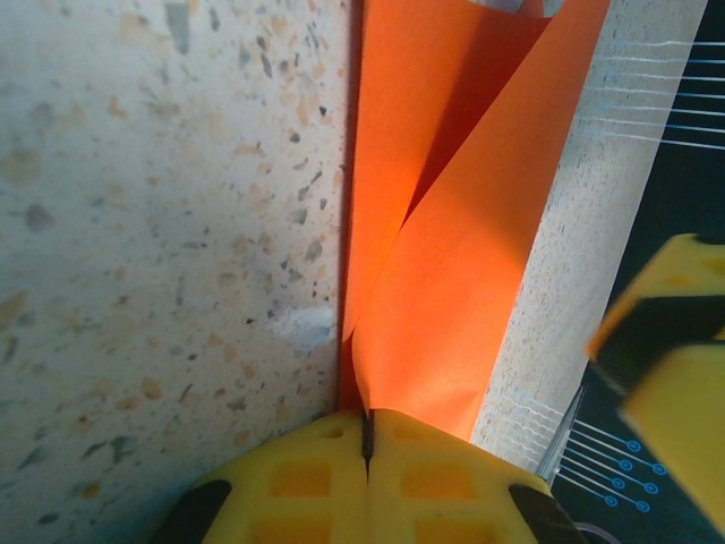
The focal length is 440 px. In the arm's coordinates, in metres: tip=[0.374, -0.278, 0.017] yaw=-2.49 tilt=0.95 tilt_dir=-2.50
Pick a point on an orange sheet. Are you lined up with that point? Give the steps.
Orange sheet: at (471, 87)
Spot straight below the gripper: (349, 422)
Error right in the image ≈ 0.036 m
Error up in the image ≈ 0.064 m
Image right, in the arm's axes = (cos(yaw), sin(yaw)) = (cos(-2.49), sin(-2.49)) = (-0.795, -0.606)
Image up, in the arm's axes = (-sin(yaw), cos(yaw)) = (0.606, -0.795)
Move = error right × image right + error up × image up = 0.036 × (-0.795, -0.606) + 0.064 × (0.606, -0.795) = (0.010, -0.073) m
Target = tip + move = (0.374, -0.278) + (0.010, -0.073) = (0.384, -0.351) m
Length of the move = √(0.010² + (-0.073)²) = 0.074 m
Lined up (within 0.02 m)? 0.074 ≥ 0.02, so no
